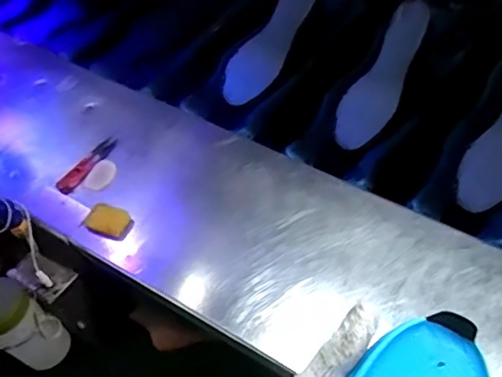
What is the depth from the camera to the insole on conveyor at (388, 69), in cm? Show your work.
Opposite edges: (428, 8), (341, 148)
Real size across the view: about 23.2 cm
Size in pixels = sqrt((428 - 341)^2 + (148 - 8)^2) = 165 px
Focal length: about 560 px
Depth = focal length * real size / size in pixels = 560 * 23.2 / 165 = 78.7 cm
